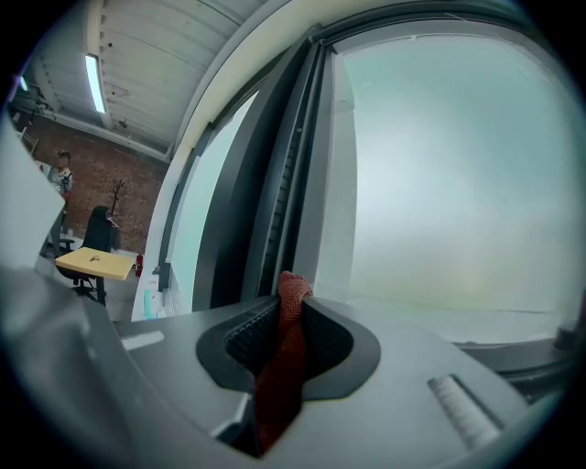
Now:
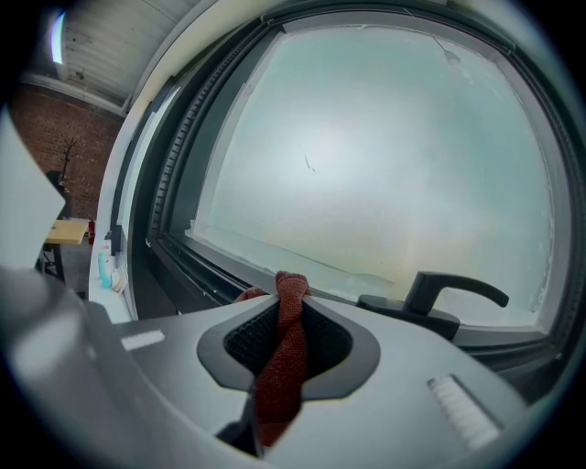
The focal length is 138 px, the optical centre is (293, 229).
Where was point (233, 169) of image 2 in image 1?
[385, 203]
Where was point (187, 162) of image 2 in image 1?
[306, 194]
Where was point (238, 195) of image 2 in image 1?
[414, 245]
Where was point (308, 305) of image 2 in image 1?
on the gripper
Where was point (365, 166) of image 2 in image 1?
out of view
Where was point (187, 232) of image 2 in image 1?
hidden
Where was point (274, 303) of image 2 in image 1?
on the gripper
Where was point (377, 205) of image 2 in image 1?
out of view
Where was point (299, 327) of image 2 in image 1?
on the gripper
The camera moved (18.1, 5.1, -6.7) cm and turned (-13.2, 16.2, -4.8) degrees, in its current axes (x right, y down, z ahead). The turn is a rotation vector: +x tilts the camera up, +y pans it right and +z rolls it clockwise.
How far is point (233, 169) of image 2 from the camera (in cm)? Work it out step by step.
Match in image 1: (385, 203)
Lens distortion: too large to triangulate
Depth by eye ≈ 23.1 cm
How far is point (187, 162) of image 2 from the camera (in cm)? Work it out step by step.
Match in image 1: (306, 194)
Lens distortion: too large to triangulate
Depth by eye ≈ 21.3 cm
